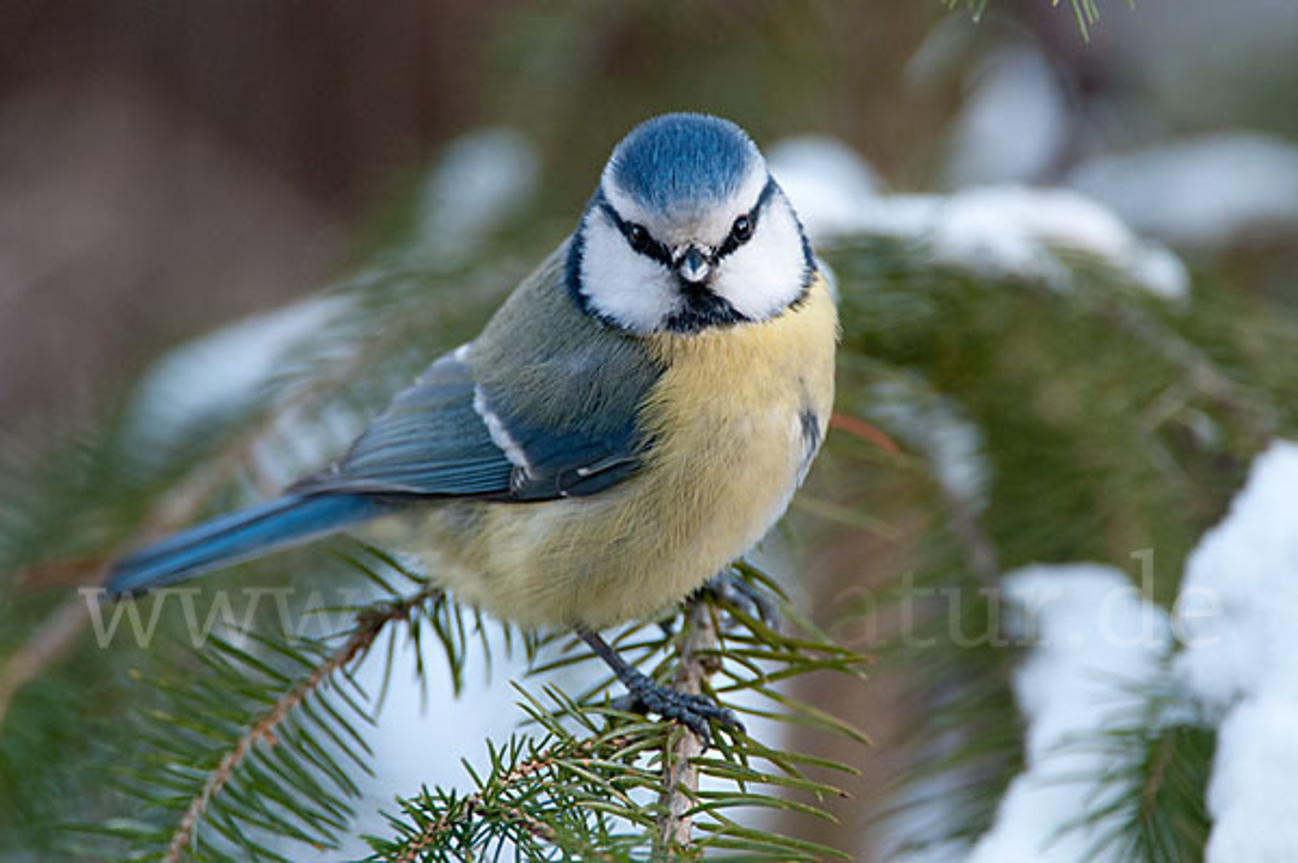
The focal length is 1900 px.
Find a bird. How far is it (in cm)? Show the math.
Position in the image: (593, 412)
Endpoints: (113, 593), (814, 256)
Span in pixels = √((814 - 113)² + (593 - 256)²) = 778 px
Physical span ≈ 10.0 cm
Distance = focal length · physical span / span in pixels = 1900 · 10.0 / 778 = 24.4 cm
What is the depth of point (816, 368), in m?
0.242
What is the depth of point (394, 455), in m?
0.259
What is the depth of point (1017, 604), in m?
0.244
